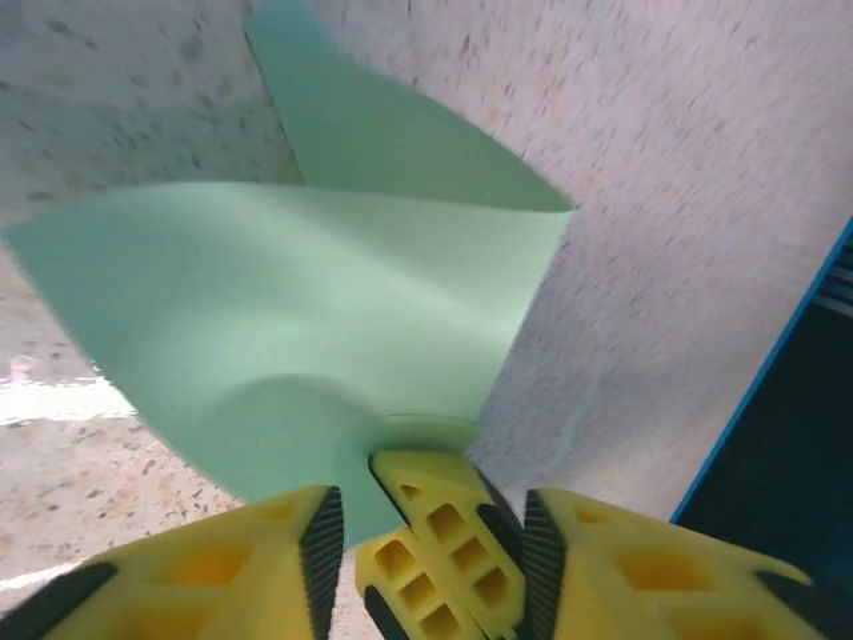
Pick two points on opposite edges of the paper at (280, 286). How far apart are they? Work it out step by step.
Actual span ~ 11.8 cm
Opposite edges: (158, 433), (434, 104)
Span in pixels = sqrt((434 - 158)**2 + (433 - 104)**2) = 429 px
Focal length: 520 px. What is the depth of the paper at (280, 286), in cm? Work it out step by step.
Depth = focal length * actual span / span in pixels = 520 * 11.8 / 429 = 14.3 cm
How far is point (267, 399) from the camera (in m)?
0.153
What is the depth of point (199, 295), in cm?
12.6
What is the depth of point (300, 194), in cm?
12.8
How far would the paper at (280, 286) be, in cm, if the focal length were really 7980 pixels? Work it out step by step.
Depth = focal length * actual span / span in pixels = 7980 * 11.8 / 429 = 219.5 cm
